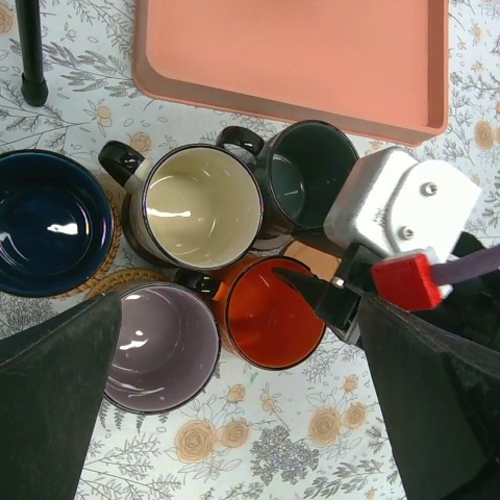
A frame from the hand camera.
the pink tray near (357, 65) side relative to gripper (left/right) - right
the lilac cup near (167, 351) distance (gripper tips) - 22.5 centimetres
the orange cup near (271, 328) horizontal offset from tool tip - right 2.5 centimetres
